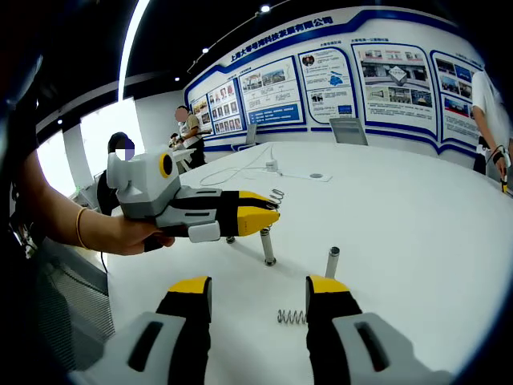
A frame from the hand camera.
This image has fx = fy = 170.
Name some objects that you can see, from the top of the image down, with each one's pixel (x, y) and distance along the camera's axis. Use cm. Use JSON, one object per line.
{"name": "white power adapter", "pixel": [271, 166], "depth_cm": 57.4}
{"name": "silver metal cylinder", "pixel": [333, 253], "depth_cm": 15.1}
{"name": "silver metal cylinder", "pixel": [270, 260], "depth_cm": 22.1}

